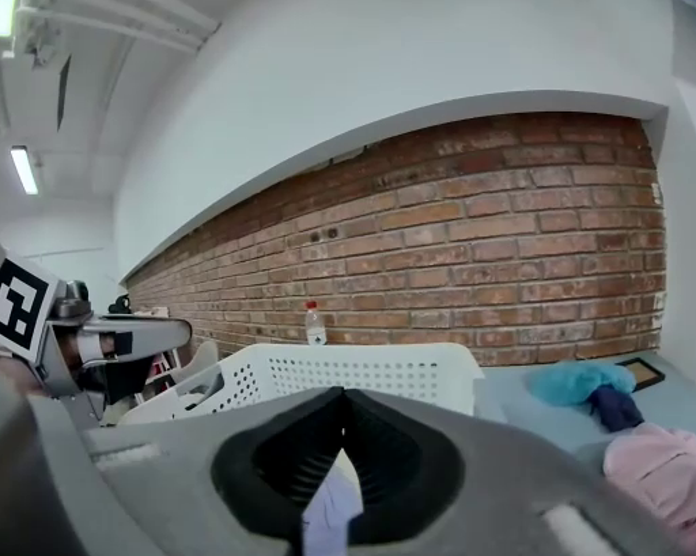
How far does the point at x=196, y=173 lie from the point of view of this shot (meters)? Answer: 0.78 m
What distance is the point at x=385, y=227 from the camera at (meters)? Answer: 0.59 m
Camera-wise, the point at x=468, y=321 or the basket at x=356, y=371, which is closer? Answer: The basket at x=356, y=371
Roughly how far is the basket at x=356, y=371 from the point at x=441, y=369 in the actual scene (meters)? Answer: 0.12 m
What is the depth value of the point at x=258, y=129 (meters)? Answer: 0.58 m
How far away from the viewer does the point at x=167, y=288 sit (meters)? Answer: 1.42 m
